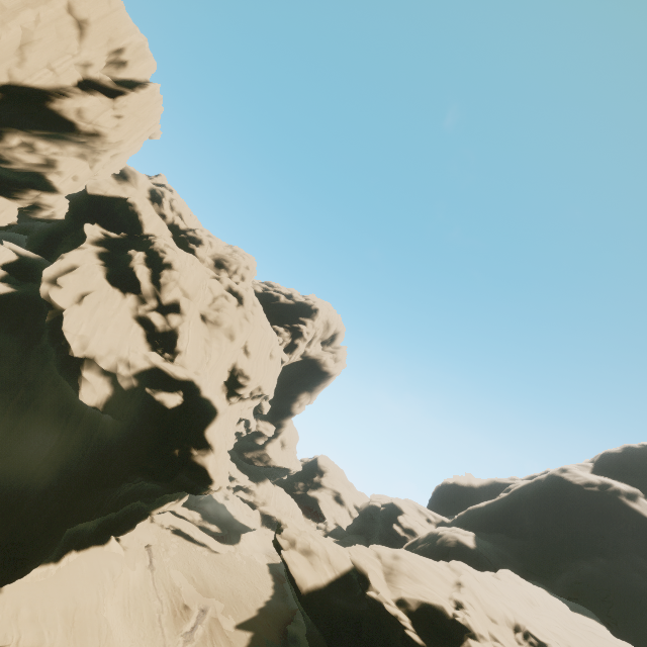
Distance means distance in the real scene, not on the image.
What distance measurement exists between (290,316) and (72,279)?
37482 mm

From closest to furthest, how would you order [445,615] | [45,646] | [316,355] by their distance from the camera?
1. [445,615]
2. [45,646]
3. [316,355]

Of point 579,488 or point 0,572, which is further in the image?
point 579,488

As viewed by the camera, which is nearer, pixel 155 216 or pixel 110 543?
pixel 110 543

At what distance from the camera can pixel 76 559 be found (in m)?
31.3

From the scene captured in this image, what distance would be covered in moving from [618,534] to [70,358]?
2505 inches

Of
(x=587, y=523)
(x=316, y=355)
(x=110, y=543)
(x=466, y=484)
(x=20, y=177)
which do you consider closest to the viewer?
(x=20, y=177)

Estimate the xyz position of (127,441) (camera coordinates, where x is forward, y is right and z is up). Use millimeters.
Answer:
(23562, -14248, -8578)

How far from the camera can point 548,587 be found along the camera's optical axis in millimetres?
38438

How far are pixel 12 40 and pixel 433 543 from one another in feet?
209

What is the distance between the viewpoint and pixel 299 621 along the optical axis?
136ft

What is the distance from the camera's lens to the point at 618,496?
43.7 m

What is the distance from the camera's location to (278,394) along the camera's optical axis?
2709 inches

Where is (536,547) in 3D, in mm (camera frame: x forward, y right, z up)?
(44281, 29129, -30651)

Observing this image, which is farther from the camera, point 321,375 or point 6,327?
point 321,375

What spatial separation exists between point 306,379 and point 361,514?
97.9 ft

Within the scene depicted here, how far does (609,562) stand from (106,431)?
5634 centimetres

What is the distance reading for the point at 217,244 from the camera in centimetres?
4947

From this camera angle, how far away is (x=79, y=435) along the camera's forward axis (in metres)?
23.0

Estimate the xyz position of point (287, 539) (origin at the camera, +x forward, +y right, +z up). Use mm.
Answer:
(27406, -3040, -18285)

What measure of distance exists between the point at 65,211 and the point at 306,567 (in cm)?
4265

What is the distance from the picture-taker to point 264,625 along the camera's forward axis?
130 feet

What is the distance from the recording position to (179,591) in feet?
128
